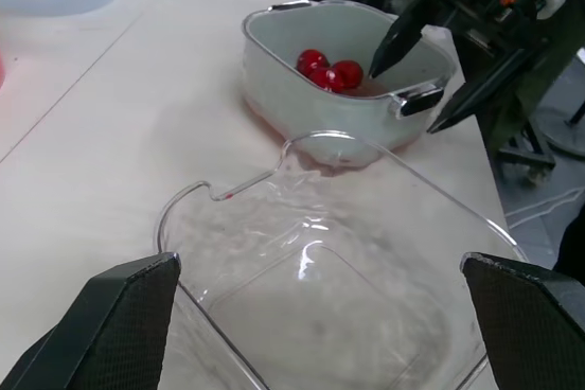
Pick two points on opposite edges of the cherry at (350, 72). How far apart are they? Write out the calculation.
Physical span ≈ 2.7 cm
Endpoints: (341, 60), (358, 84)
Span in the image = √((358 - 341)² + (84 - 60)²) = 29 px
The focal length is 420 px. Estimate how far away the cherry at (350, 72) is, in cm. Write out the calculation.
Distance from the camera = focal length · physical span / span in the image = 420 · 2.7 / 29 = 39.1 cm
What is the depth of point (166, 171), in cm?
31.5
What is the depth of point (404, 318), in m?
0.258
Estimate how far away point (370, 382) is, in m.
0.227
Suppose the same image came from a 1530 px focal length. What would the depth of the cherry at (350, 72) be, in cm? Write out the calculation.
Distance from the camera = focal length · physical span / span in the image = 1530 · 2.7 / 29 = 142.4 cm
